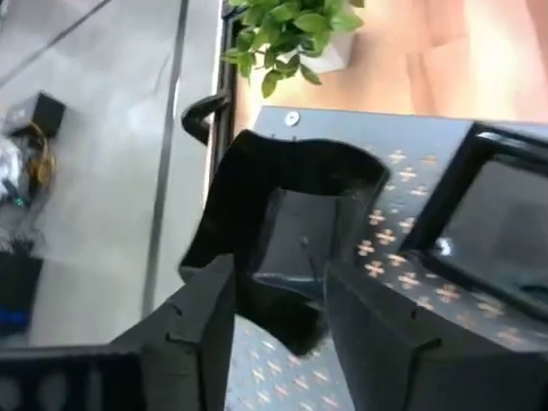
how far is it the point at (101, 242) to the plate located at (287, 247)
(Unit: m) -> Around 2.016 metres.
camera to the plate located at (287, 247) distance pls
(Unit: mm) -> Looks like 200 millimetres.
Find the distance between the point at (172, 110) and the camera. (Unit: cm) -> Somewhere near 196.9 centimetres.
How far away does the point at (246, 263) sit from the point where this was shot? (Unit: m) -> I'd say 0.203 metres.
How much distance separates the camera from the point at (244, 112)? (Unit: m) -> It's roughly 0.467 metres from the lens.
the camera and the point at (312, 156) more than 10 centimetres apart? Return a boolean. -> true
